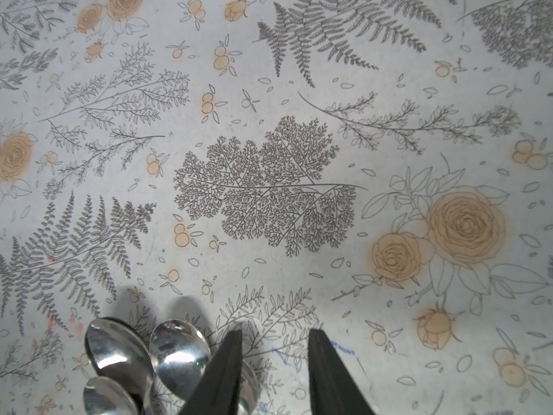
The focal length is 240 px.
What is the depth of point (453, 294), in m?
0.129
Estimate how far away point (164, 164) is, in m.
0.180
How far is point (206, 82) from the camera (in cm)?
18.3
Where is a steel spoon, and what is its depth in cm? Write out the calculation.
Location: (107, 400)
Endpoints: (83, 397), (131, 397)
Size in the image = 131 - 83 = 48 px
True size ≈ 3.1 cm
Depth = focal length × true size / size in the image = 240 × 3.1 / 48 = 15.5 cm
